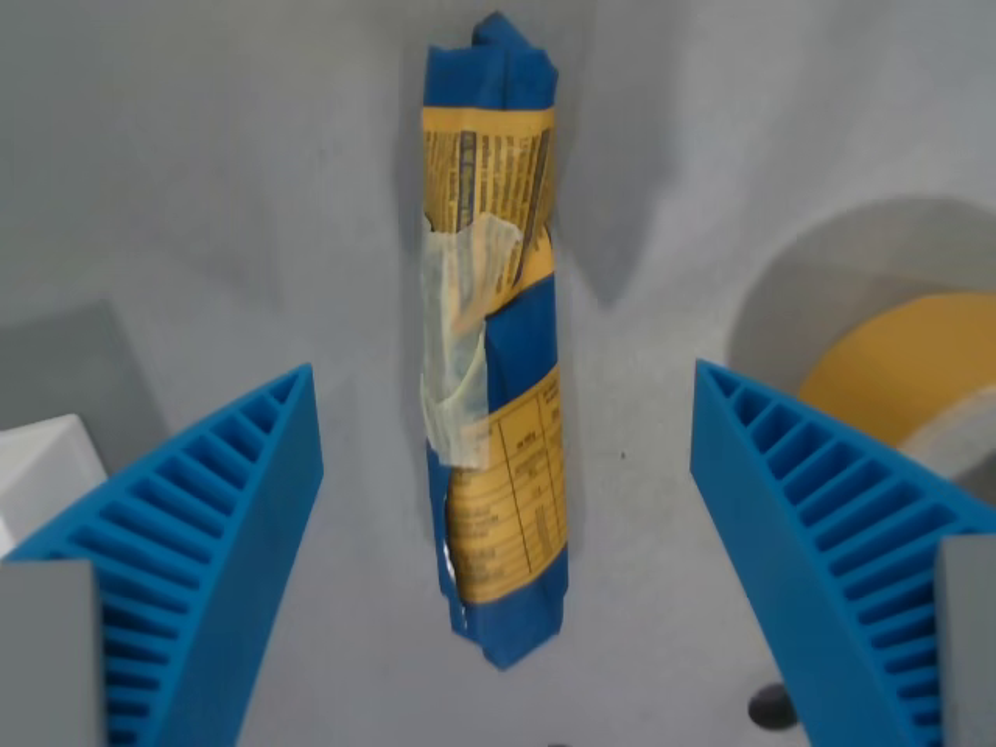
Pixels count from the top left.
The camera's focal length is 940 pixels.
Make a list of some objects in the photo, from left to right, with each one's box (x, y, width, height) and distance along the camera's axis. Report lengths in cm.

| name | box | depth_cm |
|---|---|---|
| blue and yellow wrapper | [423, 16, 145, 653] | 22.6 |
| black round object | [749, 683, 49, 48] | 28.8 |
| yellow tape roll | [800, 293, 196, 154] | 21.5 |

